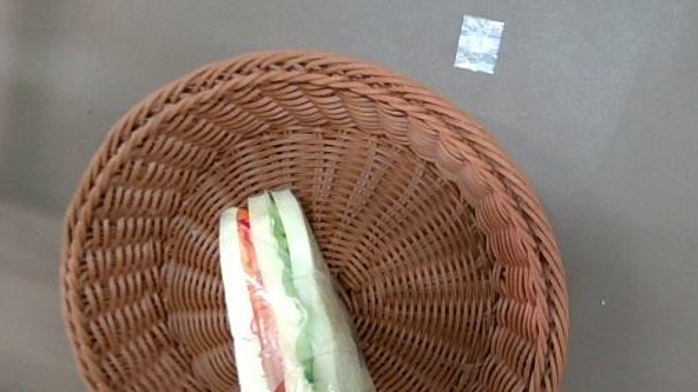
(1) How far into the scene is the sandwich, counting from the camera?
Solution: Around 10.4 in.
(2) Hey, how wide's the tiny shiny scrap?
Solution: Around 1.0 in.
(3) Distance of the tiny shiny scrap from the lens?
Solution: Around 12.5 in.
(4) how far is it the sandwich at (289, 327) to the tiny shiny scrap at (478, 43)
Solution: Around 7.7 in.
